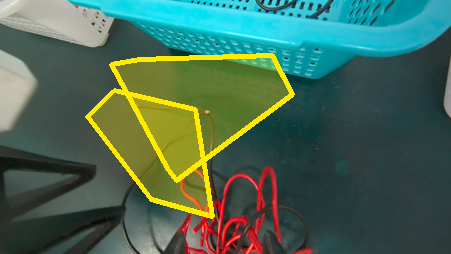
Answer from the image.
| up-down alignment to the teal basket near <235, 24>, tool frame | up 3 inches |
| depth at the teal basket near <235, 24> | 4 inches |
